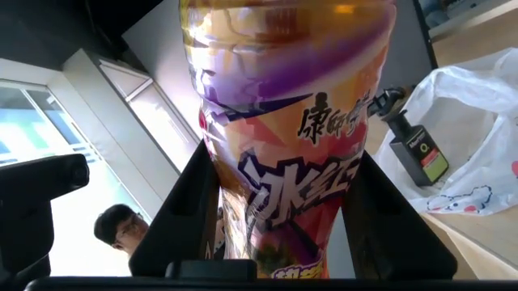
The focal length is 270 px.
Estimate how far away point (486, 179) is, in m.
0.36
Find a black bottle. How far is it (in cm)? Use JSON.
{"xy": [418, 153], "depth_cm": 47.0}
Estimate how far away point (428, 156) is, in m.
0.47
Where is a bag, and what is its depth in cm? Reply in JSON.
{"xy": [463, 101], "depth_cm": 47.9}
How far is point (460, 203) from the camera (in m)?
0.38
